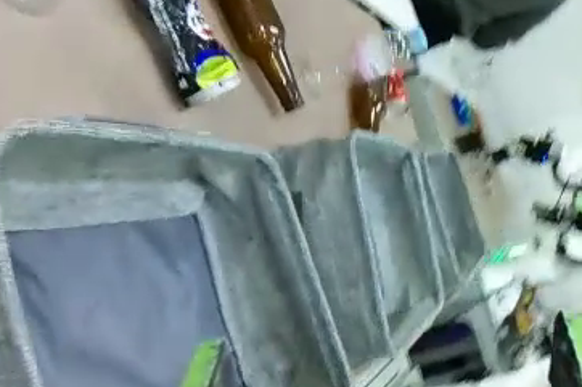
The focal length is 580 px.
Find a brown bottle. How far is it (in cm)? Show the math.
Pixel: (245, 0)
Endpoints: (235, 41), (280, 20)
Size in the image = sqrt((280 - 235)**2 + (41 - 20)**2) = 50 px
Actual size ~ 5.6 cm
Depth = focal length * actual size / size in the image = 580 * 5.6 / 50 = 65.0 cm
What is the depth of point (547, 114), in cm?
392.7
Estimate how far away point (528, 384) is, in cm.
97.6
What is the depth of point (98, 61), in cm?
40.9
